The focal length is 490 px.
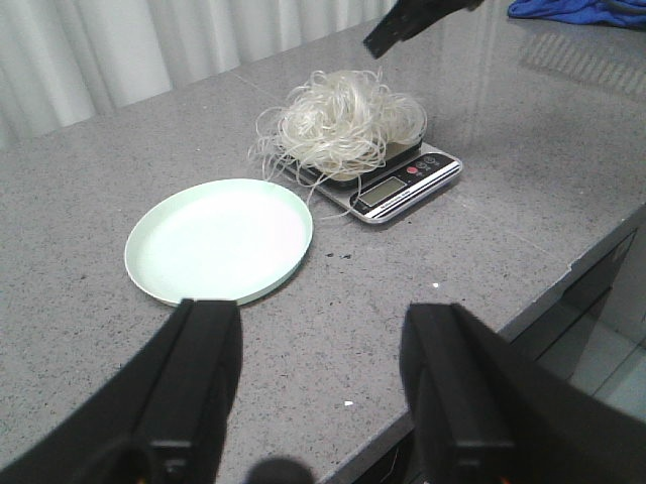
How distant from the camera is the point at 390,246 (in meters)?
0.488

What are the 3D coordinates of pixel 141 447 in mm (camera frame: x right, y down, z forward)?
(-26, 33, 72)

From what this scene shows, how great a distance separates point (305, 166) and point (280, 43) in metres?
0.456

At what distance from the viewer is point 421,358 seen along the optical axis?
0.097 meters

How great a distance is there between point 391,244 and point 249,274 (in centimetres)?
14.1

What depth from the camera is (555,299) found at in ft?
1.488

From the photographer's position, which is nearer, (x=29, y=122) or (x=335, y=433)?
(x=335, y=433)

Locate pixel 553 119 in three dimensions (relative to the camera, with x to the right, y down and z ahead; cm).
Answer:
(30.1, -13.1, 65.3)

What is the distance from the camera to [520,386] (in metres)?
0.078

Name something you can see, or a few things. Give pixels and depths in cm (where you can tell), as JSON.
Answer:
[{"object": "blue cloth", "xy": [575, 10]}, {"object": "vermicelli", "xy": [343, 126], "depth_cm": 51.9}]

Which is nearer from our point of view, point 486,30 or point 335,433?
point 335,433

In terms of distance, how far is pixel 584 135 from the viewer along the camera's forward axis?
61.8cm

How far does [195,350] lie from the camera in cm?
9.3

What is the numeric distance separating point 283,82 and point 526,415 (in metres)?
0.781

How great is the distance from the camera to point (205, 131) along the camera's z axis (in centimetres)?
69.6

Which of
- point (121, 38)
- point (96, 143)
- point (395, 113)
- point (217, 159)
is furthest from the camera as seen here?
point (121, 38)

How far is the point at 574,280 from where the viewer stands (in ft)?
1.544

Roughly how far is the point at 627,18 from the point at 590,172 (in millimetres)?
492
